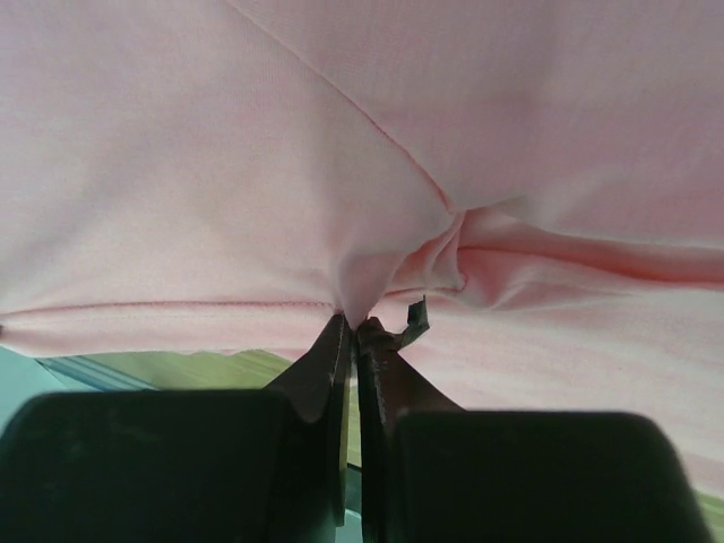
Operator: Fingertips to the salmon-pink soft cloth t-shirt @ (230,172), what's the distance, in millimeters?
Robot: Roughly 63 millimetres.
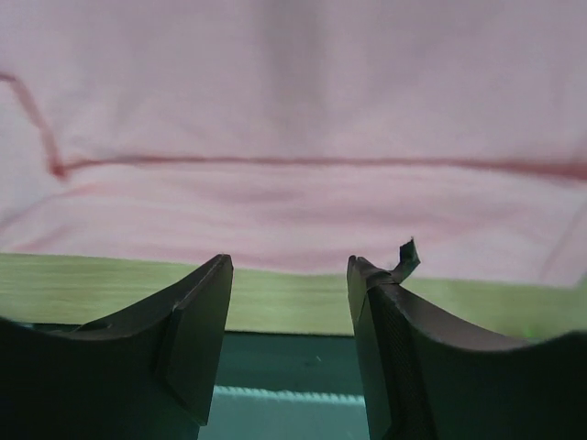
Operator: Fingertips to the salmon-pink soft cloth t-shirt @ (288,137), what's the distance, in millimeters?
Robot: Roughly 120 millimetres.
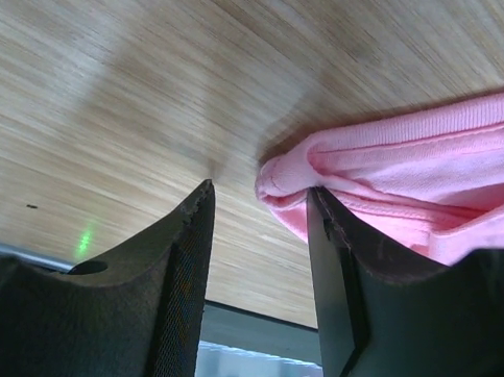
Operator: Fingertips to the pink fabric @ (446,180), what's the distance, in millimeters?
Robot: Roughly 63 millimetres.
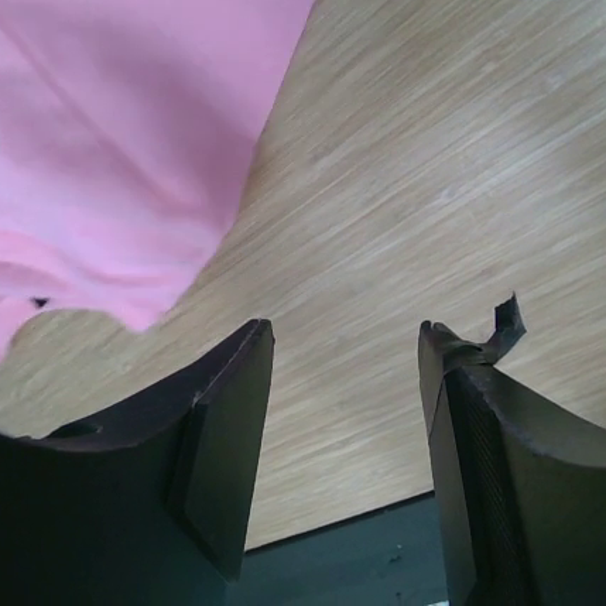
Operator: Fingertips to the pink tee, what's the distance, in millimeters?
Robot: Roughly 194 millimetres.
